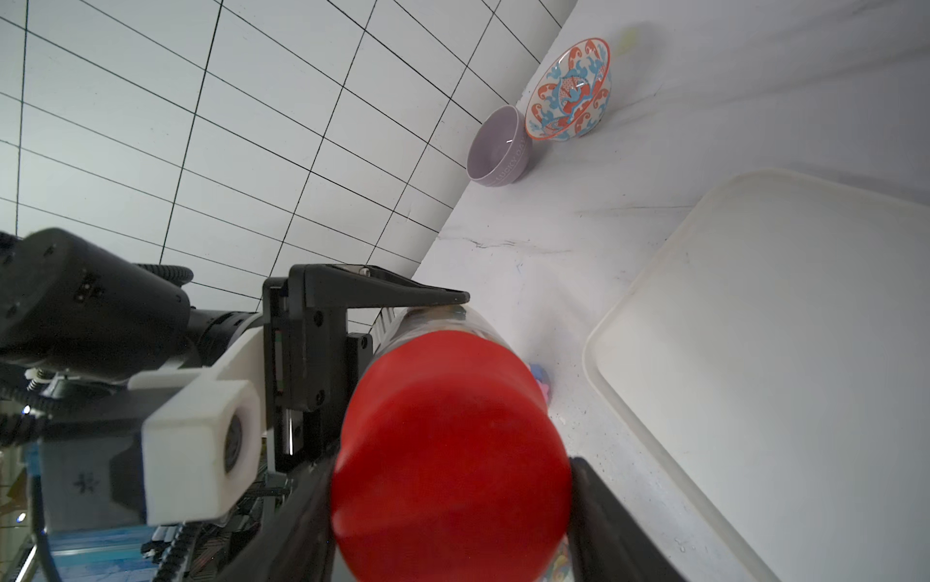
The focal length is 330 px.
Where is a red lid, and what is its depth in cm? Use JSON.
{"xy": [450, 500], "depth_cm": 7.8}
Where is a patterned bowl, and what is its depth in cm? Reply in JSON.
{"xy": [569, 95], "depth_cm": 45.4}
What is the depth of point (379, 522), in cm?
7.7
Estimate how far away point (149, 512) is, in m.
0.09
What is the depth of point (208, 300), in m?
0.64
